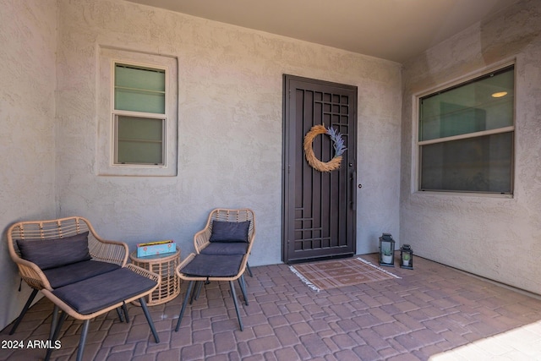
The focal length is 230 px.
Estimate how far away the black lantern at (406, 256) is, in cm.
333.2
